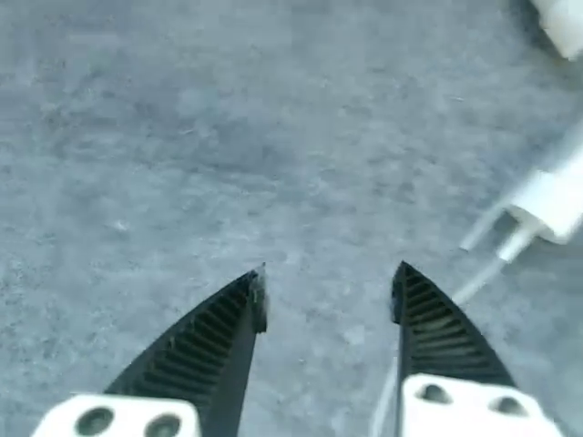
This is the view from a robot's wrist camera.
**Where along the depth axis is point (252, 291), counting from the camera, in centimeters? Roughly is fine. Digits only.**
12

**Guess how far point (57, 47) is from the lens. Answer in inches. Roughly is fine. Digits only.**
8

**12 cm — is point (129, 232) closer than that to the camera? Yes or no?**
No

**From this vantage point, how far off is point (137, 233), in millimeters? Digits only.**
190

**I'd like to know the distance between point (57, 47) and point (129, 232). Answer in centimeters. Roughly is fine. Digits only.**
9

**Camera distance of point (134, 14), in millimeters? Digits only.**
186

